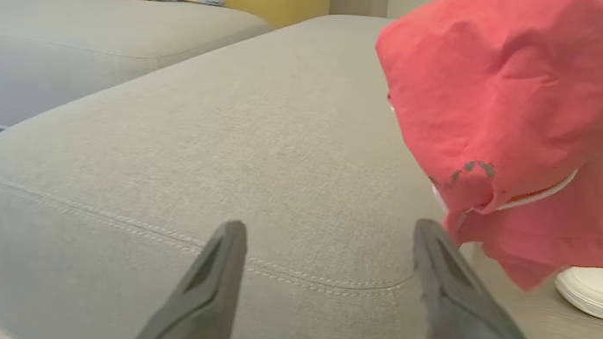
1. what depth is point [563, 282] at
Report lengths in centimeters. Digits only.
74.4
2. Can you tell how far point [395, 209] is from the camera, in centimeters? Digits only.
38.6
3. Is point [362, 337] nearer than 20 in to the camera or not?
yes
